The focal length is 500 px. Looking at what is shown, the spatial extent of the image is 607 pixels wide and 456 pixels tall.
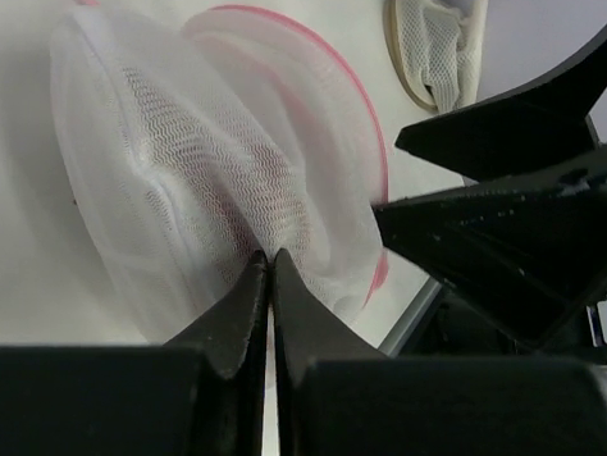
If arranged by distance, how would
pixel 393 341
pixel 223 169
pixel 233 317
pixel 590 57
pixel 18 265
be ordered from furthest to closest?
1. pixel 393 341
2. pixel 590 57
3. pixel 18 265
4. pixel 223 169
5. pixel 233 317

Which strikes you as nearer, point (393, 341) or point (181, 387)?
point (181, 387)

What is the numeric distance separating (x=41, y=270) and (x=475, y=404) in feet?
0.751

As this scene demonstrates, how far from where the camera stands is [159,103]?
144 millimetres

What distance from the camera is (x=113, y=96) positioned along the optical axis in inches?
5.63

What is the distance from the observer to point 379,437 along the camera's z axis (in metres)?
0.033

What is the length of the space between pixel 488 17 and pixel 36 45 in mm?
621

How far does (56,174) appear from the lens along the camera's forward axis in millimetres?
235

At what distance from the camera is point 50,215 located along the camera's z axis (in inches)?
9.03

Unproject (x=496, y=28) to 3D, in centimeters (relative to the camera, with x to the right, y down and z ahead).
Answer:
(26.2, -27.1, 68.1)

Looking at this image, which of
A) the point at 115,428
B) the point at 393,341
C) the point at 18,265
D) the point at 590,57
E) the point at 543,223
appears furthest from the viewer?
the point at 393,341

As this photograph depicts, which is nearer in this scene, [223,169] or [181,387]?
[181,387]

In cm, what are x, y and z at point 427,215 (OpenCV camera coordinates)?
(4.7, -0.5, 19.4)

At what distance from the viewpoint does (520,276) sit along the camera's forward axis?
190 millimetres

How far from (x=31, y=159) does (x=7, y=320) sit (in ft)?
0.243

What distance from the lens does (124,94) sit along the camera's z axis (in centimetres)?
14.3

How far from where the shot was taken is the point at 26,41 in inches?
9.13

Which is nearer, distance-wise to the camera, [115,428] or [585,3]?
[115,428]

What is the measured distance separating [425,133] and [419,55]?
0.337 metres

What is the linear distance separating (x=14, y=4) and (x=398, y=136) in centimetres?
21.1

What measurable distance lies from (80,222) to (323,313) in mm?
183

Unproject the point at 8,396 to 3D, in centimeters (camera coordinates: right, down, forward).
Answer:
(-2.0, 1.1, 3.3)

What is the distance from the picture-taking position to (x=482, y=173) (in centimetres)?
27.9
